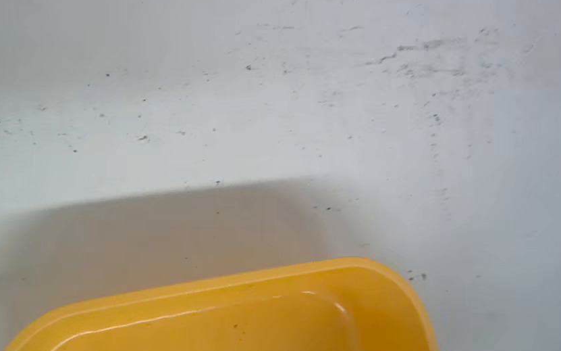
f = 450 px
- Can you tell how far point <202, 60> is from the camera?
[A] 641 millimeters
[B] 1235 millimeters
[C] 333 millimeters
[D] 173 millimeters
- C
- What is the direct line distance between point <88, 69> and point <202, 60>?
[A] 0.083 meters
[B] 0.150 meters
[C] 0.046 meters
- A
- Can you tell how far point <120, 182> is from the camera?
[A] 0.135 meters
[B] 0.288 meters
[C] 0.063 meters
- B
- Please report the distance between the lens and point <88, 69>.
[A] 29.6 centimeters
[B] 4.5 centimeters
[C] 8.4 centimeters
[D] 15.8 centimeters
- A
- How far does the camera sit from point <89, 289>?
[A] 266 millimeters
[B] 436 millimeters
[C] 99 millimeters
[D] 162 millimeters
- A
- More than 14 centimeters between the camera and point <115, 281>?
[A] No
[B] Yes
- B
